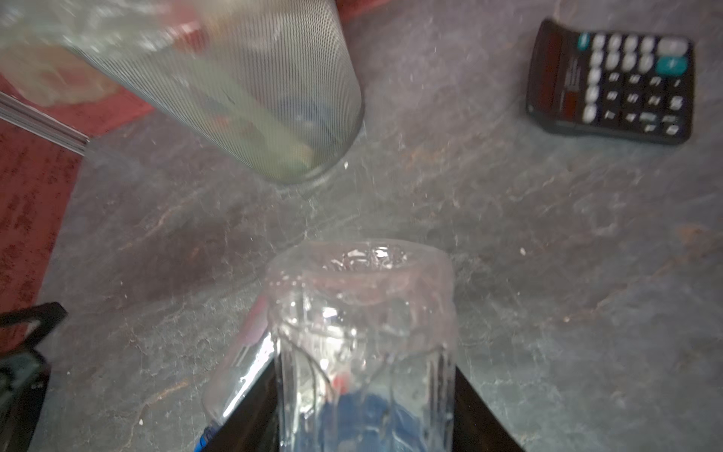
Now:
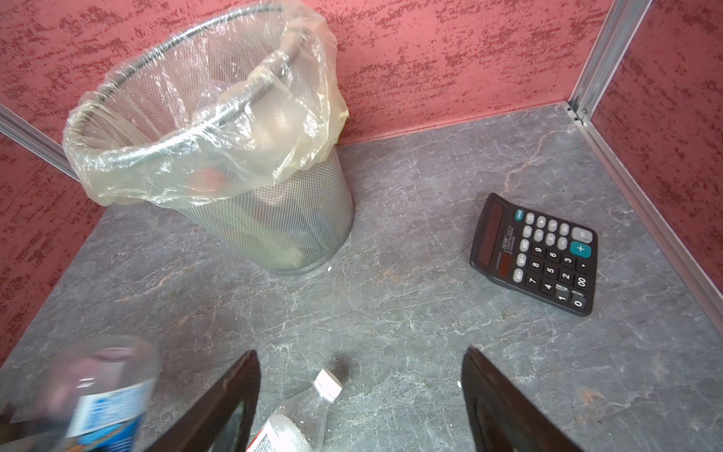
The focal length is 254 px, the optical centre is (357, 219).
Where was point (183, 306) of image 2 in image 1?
[191, 238]
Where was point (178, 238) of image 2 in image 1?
[167, 173]
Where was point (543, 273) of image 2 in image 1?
[622, 104]
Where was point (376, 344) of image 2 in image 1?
[417, 231]
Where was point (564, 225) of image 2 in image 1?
[646, 39]
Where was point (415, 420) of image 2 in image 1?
[475, 296]
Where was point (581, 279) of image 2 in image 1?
[674, 101]
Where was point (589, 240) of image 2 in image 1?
[682, 51]
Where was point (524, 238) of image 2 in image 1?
[593, 68]
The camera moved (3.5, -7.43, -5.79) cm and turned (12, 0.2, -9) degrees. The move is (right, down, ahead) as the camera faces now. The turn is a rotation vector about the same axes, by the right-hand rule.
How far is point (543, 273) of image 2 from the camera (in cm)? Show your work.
In image 1: (622, 104)
Lens distortion: small
Corrected for the turn = (622, 104) rotated by (-12, -0.2, 9) degrees = (616, 203)
Parallax in x = 616 - 543 = 73 px
Pixels from centre = 616 - 357 = 259 px
Depth = (focal length · move right - pixels from centre · move ahead) / parallax = (254 · 3.5 - 259 · (-5.79)) / 73 = (889 - (-1499.61)) / 73 = 2388.61 / 73 = 32.7 cm
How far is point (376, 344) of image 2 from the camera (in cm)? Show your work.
In image 1: (417, 231)
Lens distortion: small, but non-square pixels can throw off triangulation
Estimated depth ≈ 34.6 cm
